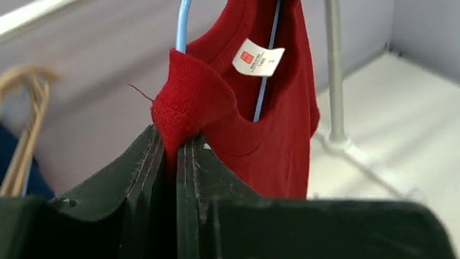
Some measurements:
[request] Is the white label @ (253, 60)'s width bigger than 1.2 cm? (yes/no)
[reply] Yes
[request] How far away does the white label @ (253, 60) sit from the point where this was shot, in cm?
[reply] 21.0 cm
